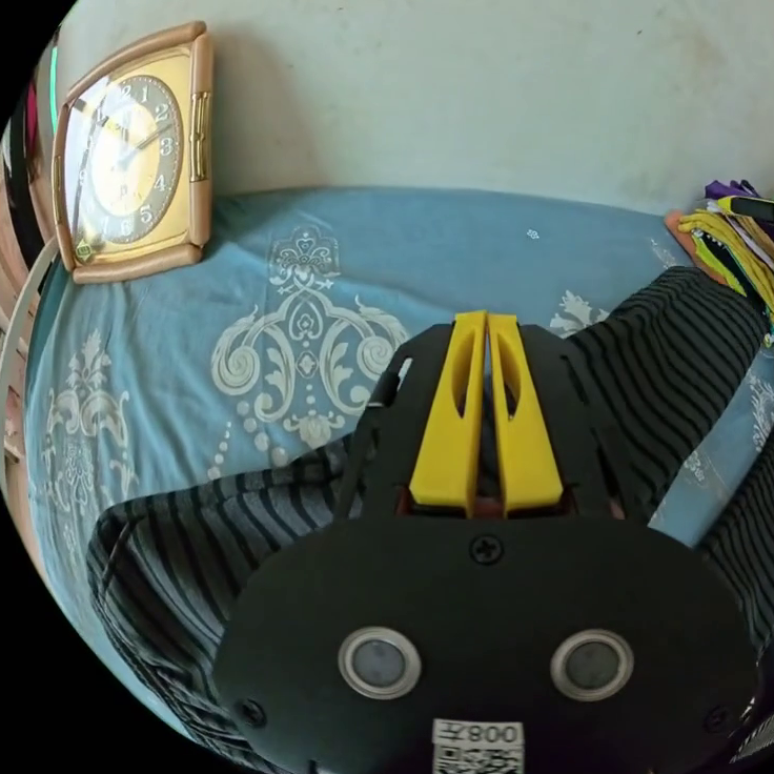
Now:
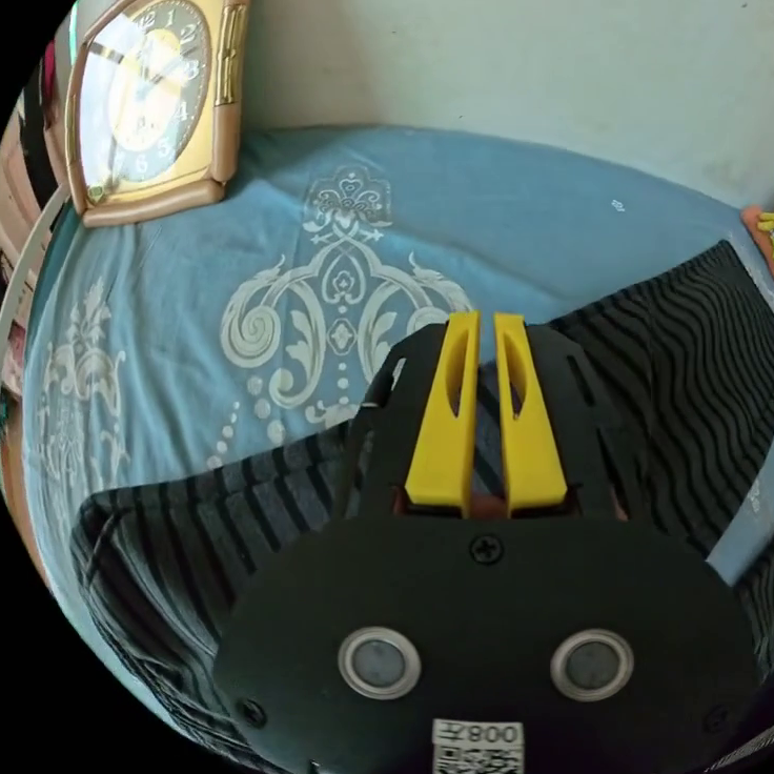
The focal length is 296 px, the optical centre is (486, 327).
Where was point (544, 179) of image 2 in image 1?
[466, 220]
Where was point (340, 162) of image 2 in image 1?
[295, 224]
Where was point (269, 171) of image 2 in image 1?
[238, 235]
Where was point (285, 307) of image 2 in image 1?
[262, 346]
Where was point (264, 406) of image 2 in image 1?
[251, 423]
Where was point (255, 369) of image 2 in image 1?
[241, 396]
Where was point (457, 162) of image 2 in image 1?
[392, 215]
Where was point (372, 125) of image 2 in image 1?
[320, 188]
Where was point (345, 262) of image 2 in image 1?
[305, 307]
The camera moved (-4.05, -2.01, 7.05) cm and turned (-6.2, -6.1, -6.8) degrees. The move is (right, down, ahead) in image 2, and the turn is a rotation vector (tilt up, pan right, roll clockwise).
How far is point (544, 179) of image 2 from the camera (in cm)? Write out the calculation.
Same point in image 1: (466, 220)
Lens distortion: too large to triangulate
Estimated depth ≈ 38.6 cm
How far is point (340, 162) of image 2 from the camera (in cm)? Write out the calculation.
Same point in image 1: (295, 224)
Lens distortion: too large to triangulate
Estimated depth ≈ 31.7 cm
